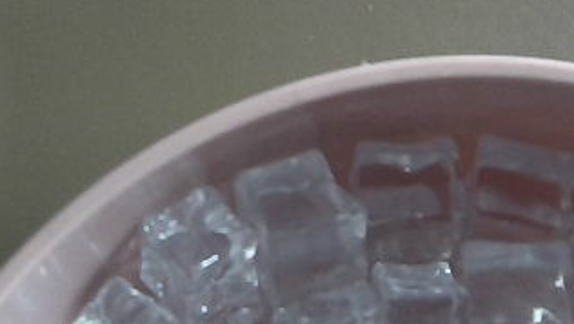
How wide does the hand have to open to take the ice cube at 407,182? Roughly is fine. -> Around 0.02 meters across.
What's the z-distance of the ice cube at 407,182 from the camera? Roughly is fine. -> 0.19 meters, roughly.
